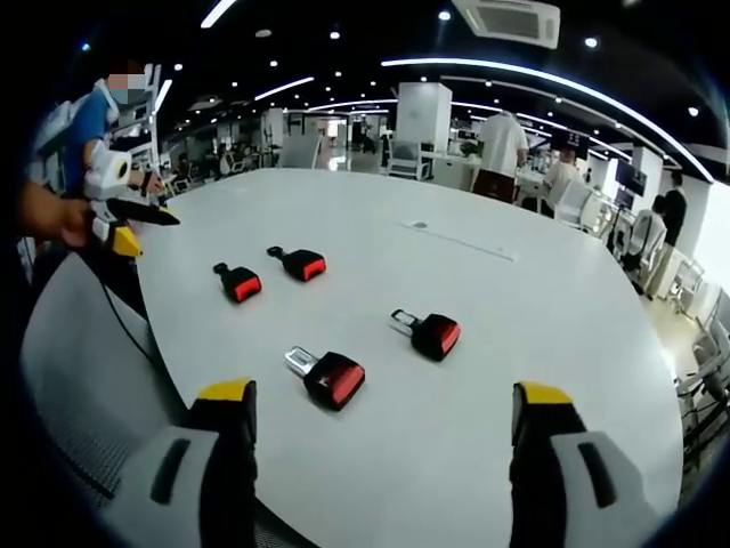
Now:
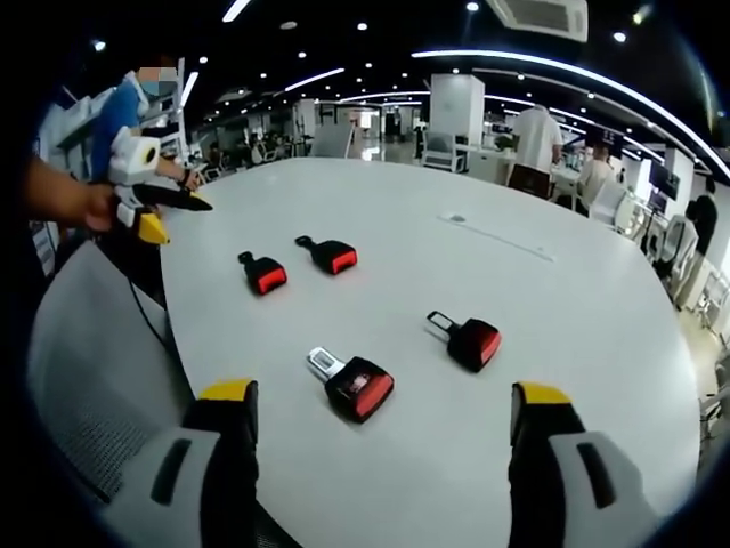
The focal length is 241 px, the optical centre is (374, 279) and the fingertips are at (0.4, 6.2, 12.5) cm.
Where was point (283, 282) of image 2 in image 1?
[258, 290]
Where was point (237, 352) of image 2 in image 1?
[217, 357]
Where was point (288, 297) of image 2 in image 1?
[263, 304]
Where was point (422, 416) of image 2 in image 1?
[392, 402]
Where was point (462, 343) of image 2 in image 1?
[424, 336]
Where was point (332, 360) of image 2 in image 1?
[308, 357]
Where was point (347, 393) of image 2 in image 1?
[324, 383]
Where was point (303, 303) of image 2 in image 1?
[277, 309]
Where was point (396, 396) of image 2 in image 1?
[367, 386]
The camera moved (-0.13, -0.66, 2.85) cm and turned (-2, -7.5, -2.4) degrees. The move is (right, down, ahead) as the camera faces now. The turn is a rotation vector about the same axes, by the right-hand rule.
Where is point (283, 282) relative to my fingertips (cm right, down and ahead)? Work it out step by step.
In image 1: (258, 290)
Lens distortion: too large to triangulate
Depth ~ 33.7 cm
Right of the camera ~ -13.5 cm
Down from the camera ~ 0.5 cm
From the fingertips = (right, down, depth) - fingertips = (-13.5, 0.5, 33.7) - (0.4, 6.2, 12.5) = (-13.9, -5.7, 21.2) cm
If I closed now, would that point be between the fingertips? no
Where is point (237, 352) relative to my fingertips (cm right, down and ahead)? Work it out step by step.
In image 1: (217, 357)
Lens distortion: too large to triangulate
Depth ~ 24.1 cm
Right of the camera ~ -16.1 cm
Down from the camera ~ 8.6 cm
From the fingertips = (right, down, depth) - fingertips = (-16.1, 8.6, 24.1) - (0.4, 6.2, 12.5) = (-16.5, 2.4, 11.6) cm
If I closed now, would that point be between the fingertips? no
